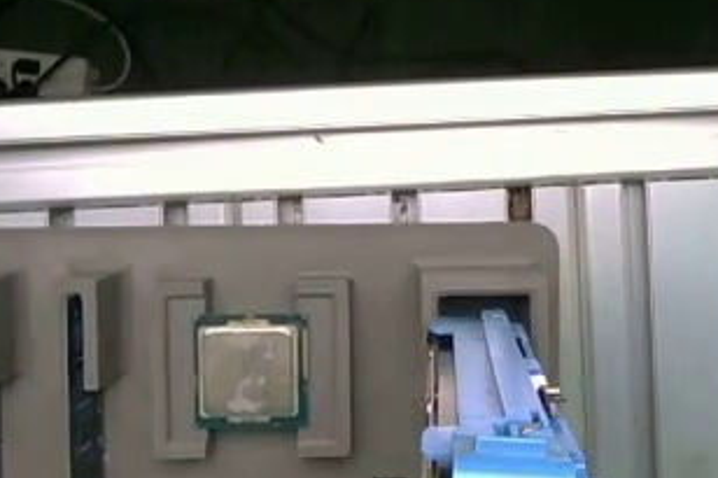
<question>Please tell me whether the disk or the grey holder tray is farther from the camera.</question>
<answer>the grey holder tray</answer>
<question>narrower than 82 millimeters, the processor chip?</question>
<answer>yes</answer>
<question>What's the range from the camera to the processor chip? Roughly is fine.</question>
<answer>roughly 301 millimeters</answer>
